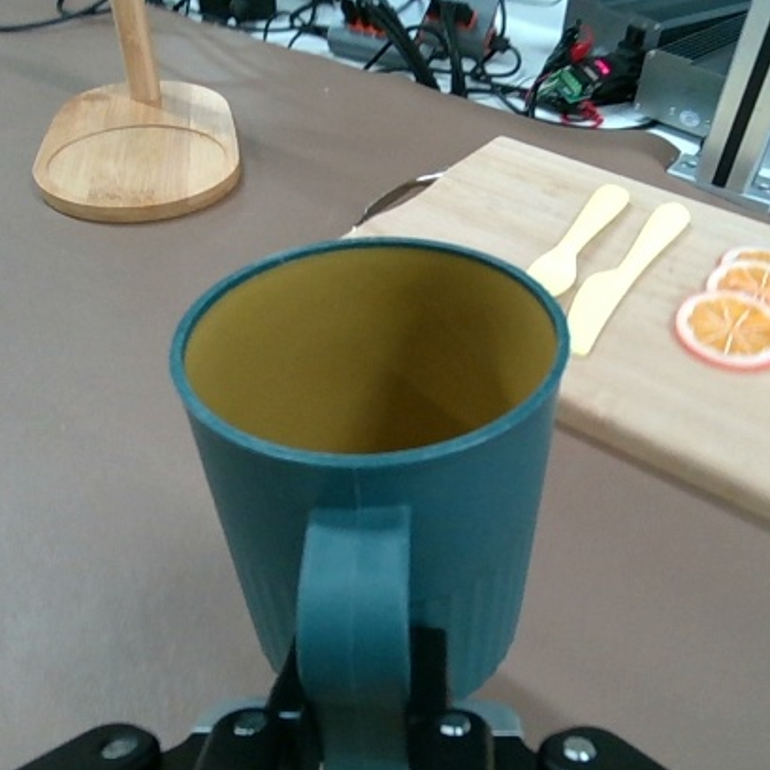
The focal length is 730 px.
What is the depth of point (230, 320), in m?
0.153
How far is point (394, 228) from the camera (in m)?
0.446
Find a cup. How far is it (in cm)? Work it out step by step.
Pixel: (368, 383)
Endpoints: (334, 242), (478, 686)
Apparent span = √((478 - 334)² + (686 - 242)²) = 467 px
Physical span ≈ 10.5 cm
Distance = focal length · physical span / apparent span = 730 · 10.5 / 467 = 16.4 cm
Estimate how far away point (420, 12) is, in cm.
69.9
